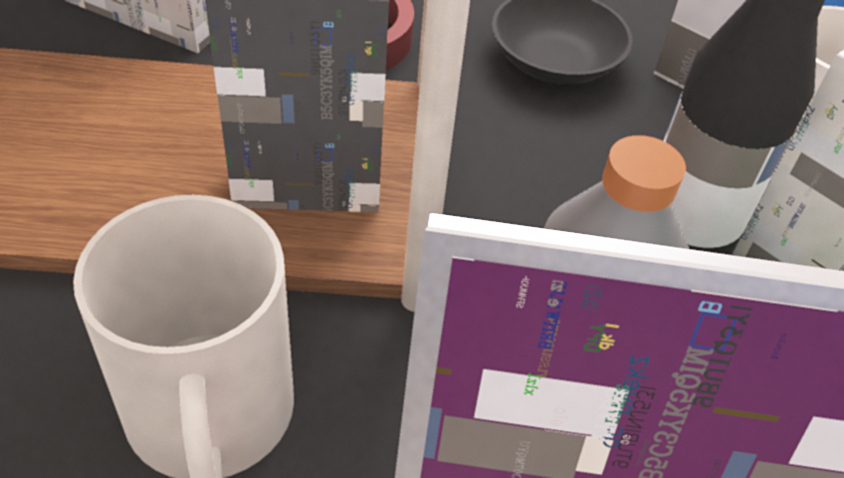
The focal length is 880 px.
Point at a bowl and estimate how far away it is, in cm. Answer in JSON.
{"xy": [561, 38], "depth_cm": 67.7}
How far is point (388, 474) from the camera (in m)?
0.433
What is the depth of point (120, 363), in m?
0.356
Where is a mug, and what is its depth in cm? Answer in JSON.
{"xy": [184, 300], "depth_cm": 44.8}
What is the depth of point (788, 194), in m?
0.478
